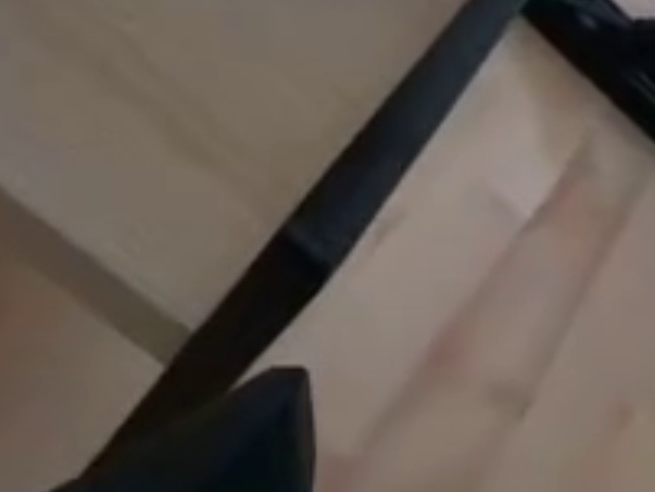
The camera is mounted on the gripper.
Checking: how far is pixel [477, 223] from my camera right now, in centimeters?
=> 50.4 cm
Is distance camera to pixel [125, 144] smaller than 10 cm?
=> no
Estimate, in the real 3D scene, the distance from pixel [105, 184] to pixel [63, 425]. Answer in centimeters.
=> 15.8 cm
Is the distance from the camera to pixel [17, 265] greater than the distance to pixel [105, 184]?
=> yes
